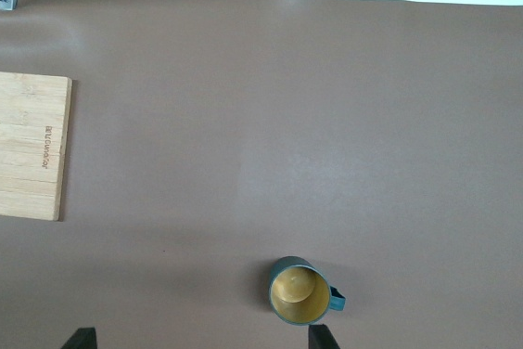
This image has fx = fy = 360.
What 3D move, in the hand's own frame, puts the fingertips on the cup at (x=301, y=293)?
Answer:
right 130 millimetres, then down 134 millimetres, then forward 389 millimetres
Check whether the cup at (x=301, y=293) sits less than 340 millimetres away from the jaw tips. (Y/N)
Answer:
N
